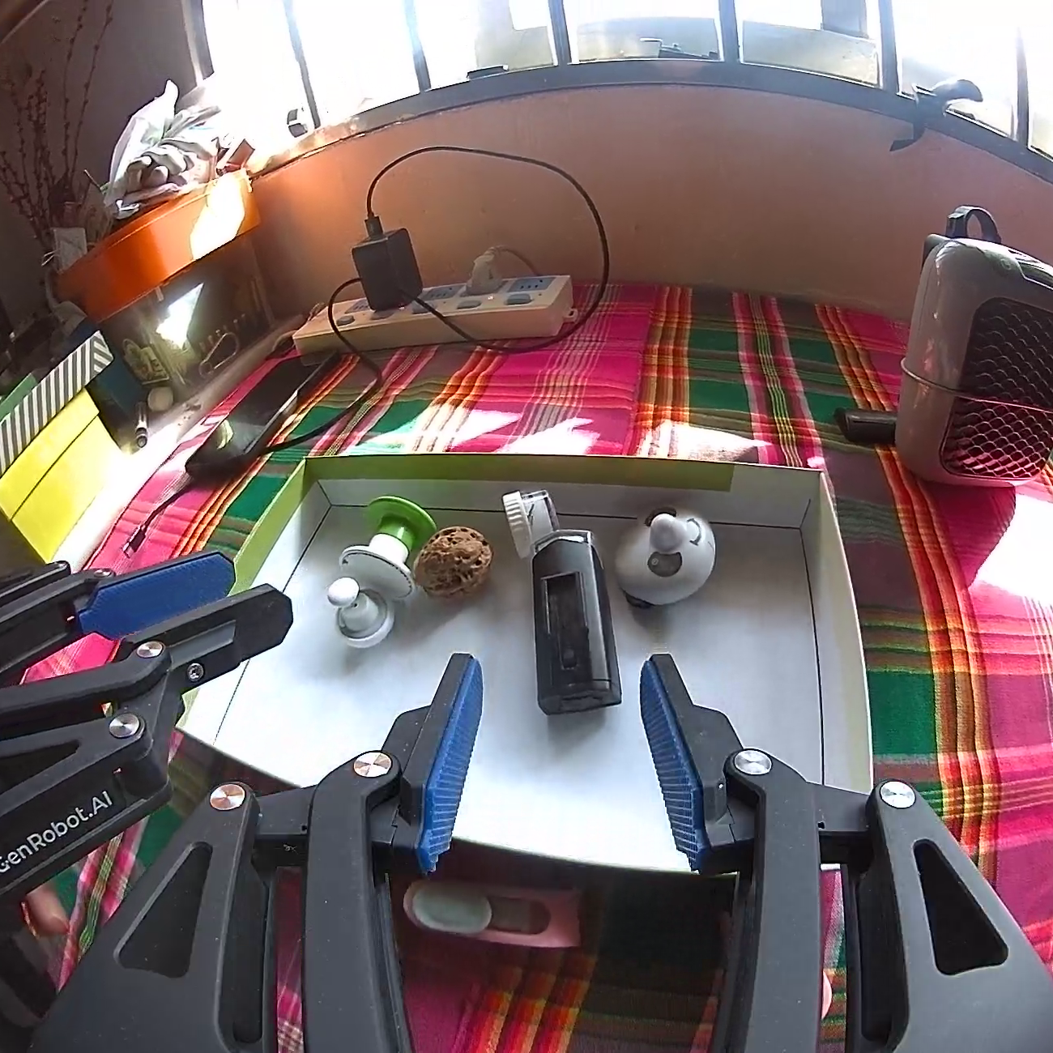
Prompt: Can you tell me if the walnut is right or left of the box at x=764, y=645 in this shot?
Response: left

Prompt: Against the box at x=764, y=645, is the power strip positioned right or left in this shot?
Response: left

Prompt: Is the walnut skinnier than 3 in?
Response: yep

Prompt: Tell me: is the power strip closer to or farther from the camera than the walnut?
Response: farther

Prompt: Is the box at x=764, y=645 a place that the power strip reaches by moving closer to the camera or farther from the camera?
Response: closer

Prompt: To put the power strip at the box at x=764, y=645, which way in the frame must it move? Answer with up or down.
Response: down

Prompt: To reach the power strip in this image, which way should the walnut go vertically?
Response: up

